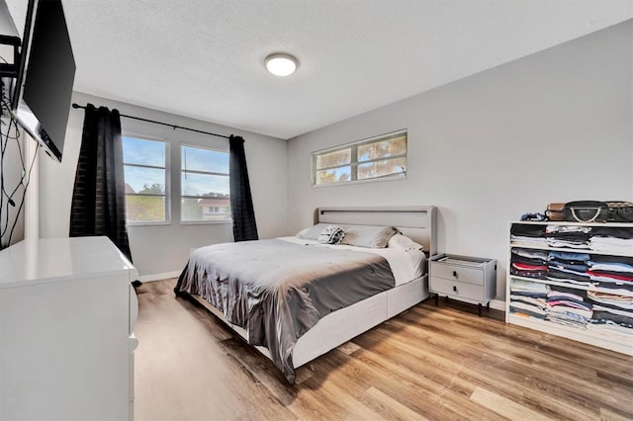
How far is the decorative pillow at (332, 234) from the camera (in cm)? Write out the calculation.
Endpoints: (318, 235), (345, 235)
True size ~ 37.3 cm
Size in pixels = 345 - 318 = 27 px
Focal length ~ 260 px
Distance = focal length * true size / size in pixels = 260 * 37.3 / 27 = 359.2 cm
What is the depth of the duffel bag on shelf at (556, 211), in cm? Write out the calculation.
Endpoints: (544, 211), (562, 211)
True size ~ 15.8 cm
Size in pixels = 562 - 544 = 18 px
Distance = focal length * true size / size in pixels = 260 * 15.8 / 18 = 228.2 cm
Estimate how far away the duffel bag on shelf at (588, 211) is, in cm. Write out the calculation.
Endpoints: (562, 211), (609, 211)
True size ~ 37.8 cm
Size in pixels = 609 - 562 = 47 px
Distance = focal length * true size / size in pixels = 260 * 37.8 / 47 = 209.1 cm
